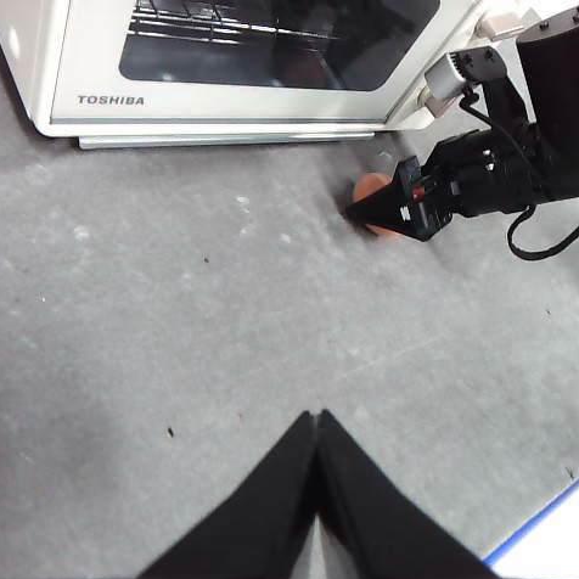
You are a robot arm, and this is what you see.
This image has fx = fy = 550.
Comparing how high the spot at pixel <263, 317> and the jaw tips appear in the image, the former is higher.
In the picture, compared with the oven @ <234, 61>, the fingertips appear lower.
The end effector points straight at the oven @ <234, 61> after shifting 55 millimetres left and 86 millimetres up.
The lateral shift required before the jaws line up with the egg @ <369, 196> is 42 millimetres right.
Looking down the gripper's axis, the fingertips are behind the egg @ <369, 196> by 354 millimetres.
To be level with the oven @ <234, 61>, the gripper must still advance 286 millimetres.
